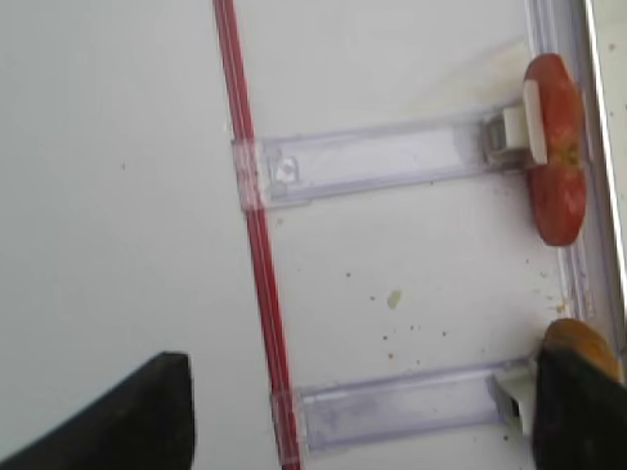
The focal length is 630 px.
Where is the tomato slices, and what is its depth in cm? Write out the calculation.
Location: (555, 151)
Edge pixels: (550, 53), (559, 246)
Size in pixels = sqrt((559 - 550)^2 + (246 - 53)^2) = 193 px
Physical size: about 9.0 cm
Distance = focal length * physical size / size in pixels = 630 * 9.0 / 193 = 29.4 cm
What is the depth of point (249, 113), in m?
0.341
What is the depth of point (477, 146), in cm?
34.2
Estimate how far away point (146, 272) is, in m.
0.345
